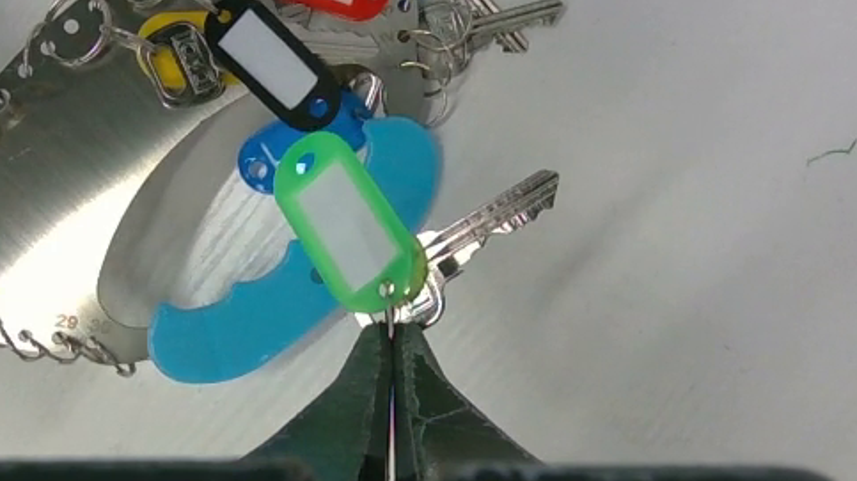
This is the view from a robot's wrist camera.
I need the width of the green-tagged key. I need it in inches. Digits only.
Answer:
0.8
